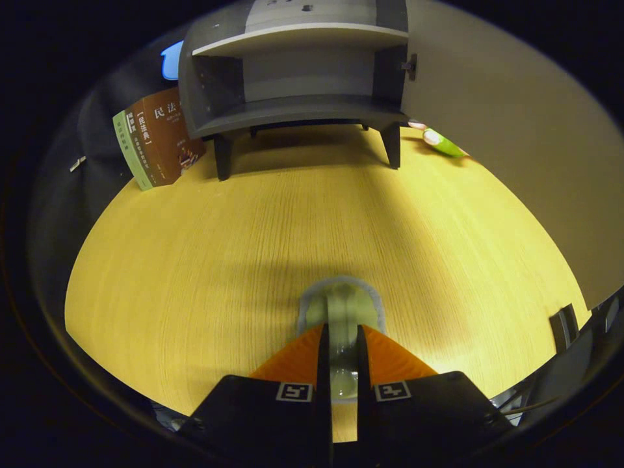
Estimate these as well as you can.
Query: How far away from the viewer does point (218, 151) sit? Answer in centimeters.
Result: Somewhere near 36.9 cm.
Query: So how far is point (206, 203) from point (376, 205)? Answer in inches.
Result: Somewhere around 11.6 in.
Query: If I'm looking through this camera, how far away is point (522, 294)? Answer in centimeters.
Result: It's about 16.9 cm away.
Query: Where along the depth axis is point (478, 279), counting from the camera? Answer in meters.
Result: I'd estimate 0.202 m.
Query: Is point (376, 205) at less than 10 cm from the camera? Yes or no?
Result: No.
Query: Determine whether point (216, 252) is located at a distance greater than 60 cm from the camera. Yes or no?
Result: No.
